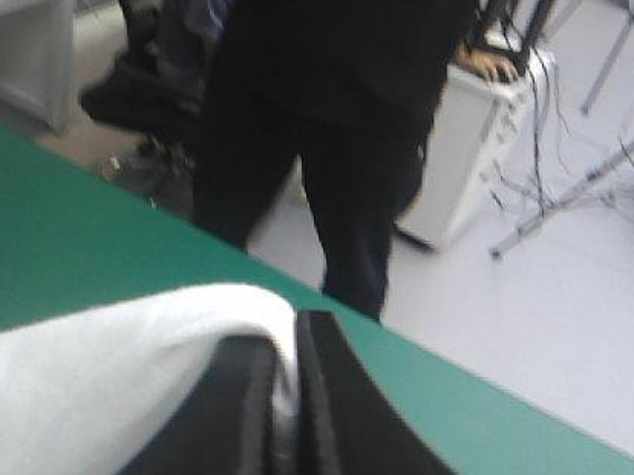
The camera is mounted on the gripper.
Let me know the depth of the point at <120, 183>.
230.4 centimeters.
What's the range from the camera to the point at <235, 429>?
8.5 centimeters.
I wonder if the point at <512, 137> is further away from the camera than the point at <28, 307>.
Yes.
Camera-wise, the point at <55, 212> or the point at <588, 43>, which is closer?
The point at <55, 212>.
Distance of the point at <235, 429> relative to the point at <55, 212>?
91.5 centimeters.
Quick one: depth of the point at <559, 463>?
79.8 centimeters.
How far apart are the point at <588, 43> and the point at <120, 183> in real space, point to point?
278.5 centimeters.
